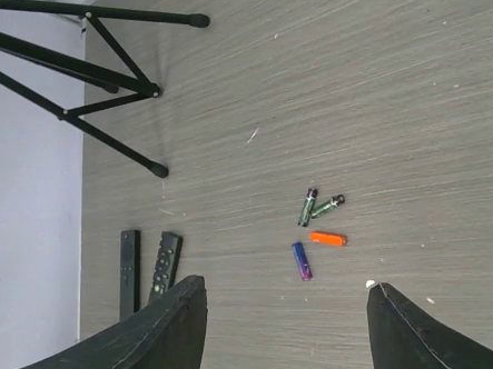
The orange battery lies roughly 36.7 cm from the fingertips.
